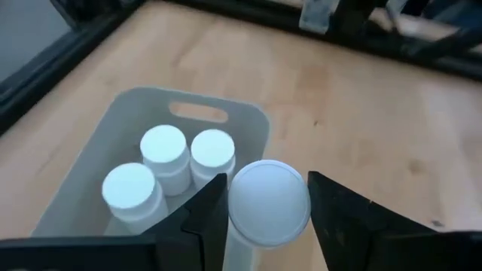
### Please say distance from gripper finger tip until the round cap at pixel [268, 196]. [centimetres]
1.2 centimeters

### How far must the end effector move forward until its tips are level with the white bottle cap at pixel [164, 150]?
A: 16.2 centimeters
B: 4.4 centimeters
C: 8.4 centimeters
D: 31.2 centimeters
C

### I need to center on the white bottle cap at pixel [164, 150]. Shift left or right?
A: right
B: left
B

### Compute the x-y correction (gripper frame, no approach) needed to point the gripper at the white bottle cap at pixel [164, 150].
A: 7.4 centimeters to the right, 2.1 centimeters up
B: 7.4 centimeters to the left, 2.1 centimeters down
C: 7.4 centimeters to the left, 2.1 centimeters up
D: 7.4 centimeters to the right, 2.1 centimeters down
B

